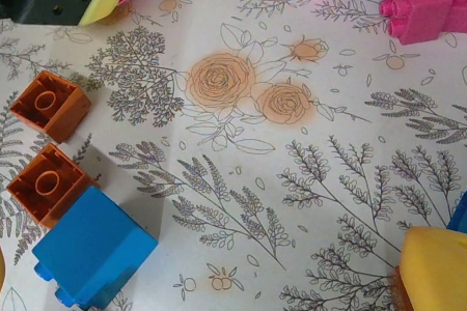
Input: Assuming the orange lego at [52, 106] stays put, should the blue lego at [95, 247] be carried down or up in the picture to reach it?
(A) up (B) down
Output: (A) up
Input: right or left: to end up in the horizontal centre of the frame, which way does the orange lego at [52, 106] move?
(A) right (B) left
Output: (A) right
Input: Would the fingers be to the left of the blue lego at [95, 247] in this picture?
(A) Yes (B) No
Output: (B) No
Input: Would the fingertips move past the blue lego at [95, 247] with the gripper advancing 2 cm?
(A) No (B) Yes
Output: (A) No
